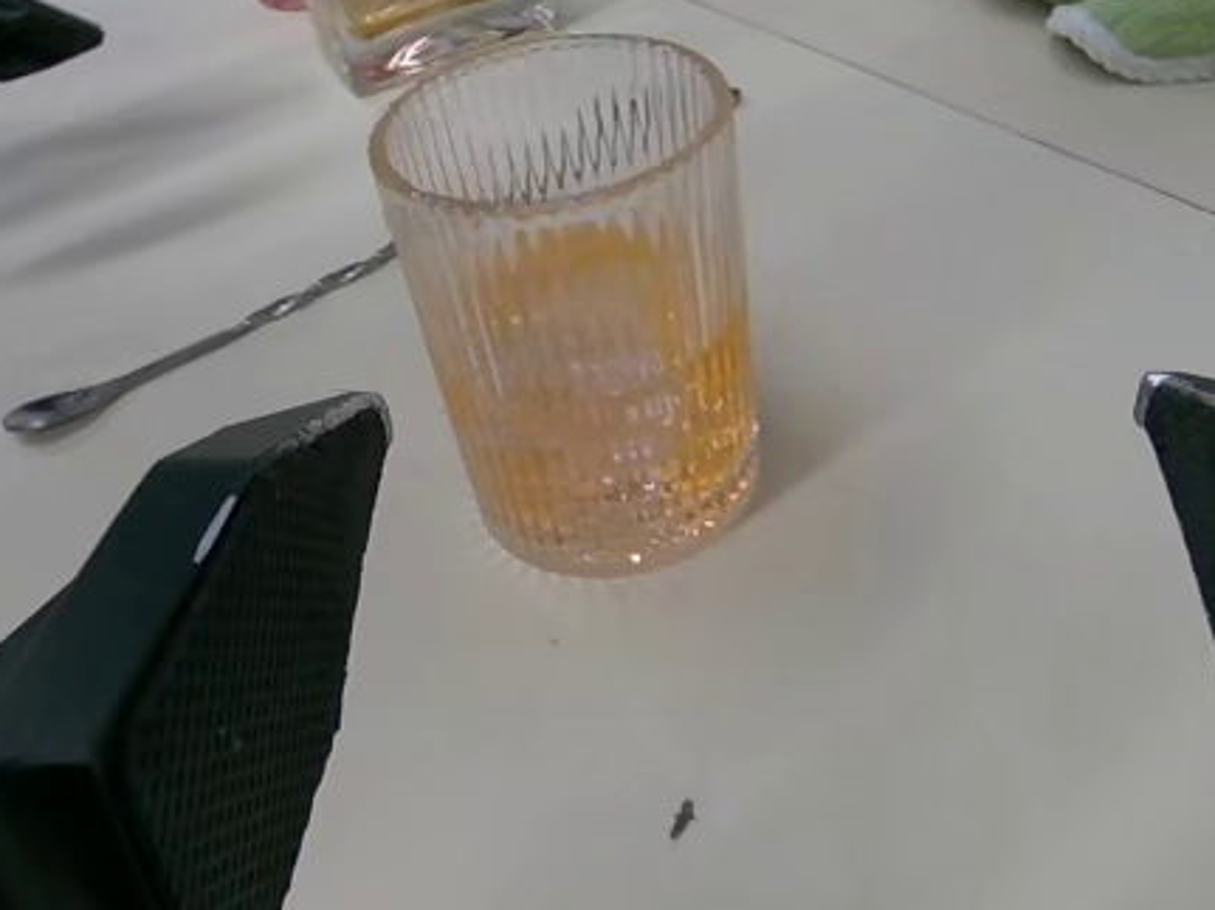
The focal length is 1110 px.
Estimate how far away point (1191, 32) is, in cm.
35.7
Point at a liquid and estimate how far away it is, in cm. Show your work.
Pixel: (607, 424)
Opposite edges: (451, 415), (751, 383)
Size in the image = √((751 - 451)² + (415 - 383)²) = 302 px
Physical size ≈ 6.1 cm
Distance from the camera = focal length · physical size / size in the image = 1110 · 6.1 / 302 = 22.4 cm
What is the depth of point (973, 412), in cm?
25.8
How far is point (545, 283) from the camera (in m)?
0.188
